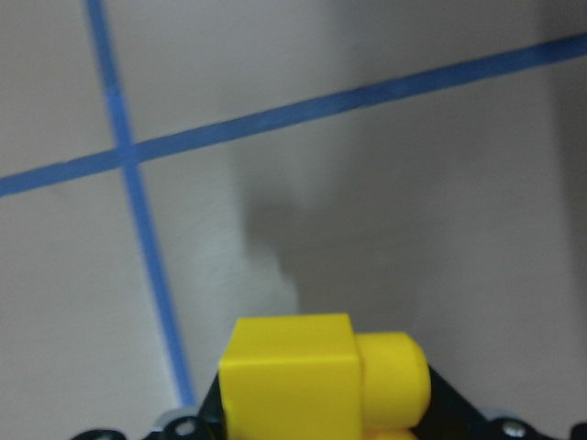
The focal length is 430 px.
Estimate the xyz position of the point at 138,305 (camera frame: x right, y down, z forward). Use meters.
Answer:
(-0.088, 0.047, 0.237)

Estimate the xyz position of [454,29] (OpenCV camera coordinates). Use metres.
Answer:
(0.078, -0.094, 0.208)

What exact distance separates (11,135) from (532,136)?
0.890 ft

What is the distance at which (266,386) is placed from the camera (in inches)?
4.43

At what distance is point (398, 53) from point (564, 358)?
7.29 inches

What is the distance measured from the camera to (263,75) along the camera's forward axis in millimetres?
216

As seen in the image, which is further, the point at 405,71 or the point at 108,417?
the point at 108,417

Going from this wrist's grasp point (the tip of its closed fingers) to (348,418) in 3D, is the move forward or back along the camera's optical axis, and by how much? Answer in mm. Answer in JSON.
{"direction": "back", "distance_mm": 47}

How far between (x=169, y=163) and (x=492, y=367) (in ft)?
0.677

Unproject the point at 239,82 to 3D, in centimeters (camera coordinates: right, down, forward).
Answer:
(-2.9, -7.1, 21.7)

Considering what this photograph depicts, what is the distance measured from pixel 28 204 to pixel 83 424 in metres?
0.131

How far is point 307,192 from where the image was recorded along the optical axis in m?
0.223

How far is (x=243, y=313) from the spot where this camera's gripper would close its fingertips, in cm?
8.5

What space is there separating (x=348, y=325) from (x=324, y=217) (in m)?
0.103

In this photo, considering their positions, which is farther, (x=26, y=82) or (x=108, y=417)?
(x=108, y=417)

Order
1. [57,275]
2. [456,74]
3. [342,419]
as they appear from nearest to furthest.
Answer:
[342,419], [456,74], [57,275]

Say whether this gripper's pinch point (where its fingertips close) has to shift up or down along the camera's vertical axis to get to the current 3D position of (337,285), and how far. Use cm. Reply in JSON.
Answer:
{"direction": "up", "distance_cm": 2.3}

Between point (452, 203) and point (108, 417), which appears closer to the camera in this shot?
point (452, 203)

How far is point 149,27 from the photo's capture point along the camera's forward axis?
215mm

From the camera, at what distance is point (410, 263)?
8.89 inches

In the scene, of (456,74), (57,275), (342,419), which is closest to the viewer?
(342,419)

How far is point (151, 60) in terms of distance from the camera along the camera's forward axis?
0.217 meters

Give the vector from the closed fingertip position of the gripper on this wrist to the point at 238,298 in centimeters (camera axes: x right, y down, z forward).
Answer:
(-4.4, -1.5, 7.3)

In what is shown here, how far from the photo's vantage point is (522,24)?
0.206 m

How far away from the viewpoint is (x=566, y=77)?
209mm

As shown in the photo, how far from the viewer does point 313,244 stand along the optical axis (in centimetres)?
22.7

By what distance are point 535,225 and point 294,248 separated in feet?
0.411
